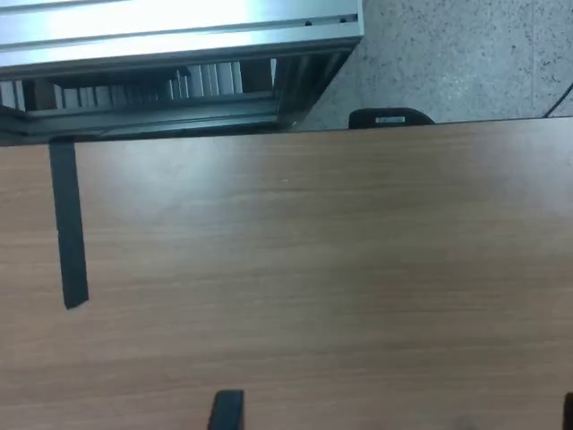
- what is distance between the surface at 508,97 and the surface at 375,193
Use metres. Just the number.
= 0.836
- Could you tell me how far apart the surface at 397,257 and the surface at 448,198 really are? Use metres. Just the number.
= 0.076
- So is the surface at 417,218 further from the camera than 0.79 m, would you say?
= Nope.
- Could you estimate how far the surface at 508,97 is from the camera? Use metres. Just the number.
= 1.225
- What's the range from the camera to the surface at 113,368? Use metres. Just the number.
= 0.536
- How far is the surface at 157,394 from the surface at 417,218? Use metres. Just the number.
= 0.309
